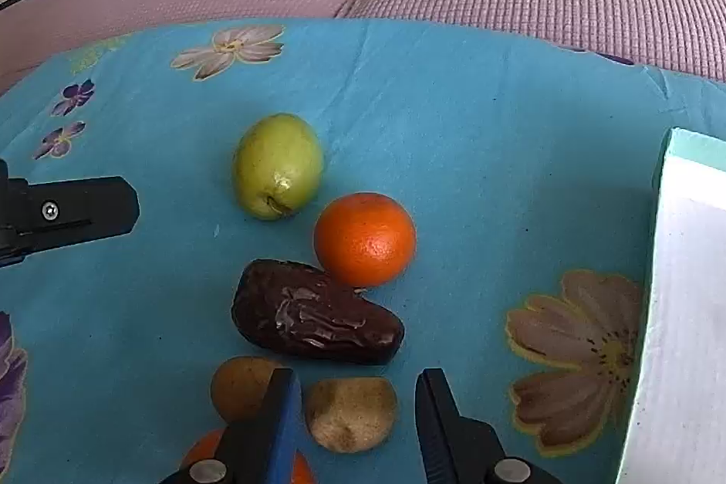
What's the grasp width for the green fruit seen at (279, 160)?
(A) 3.7cm (B) 6.6cm (C) 11.5cm
(A) 3.7cm
Which is closest to the camera between the tangerine seen at (365, 234) and the small brown fruit seen at (348, 414)?
(A) the tangerine (B) the small brown fruit
(B) the small brown fruit
Along the viewing direction, how far away is the green fruit seen at (279, 160)?
(A) 18.3cm (B) 30.1cm
(A) 18.3cm
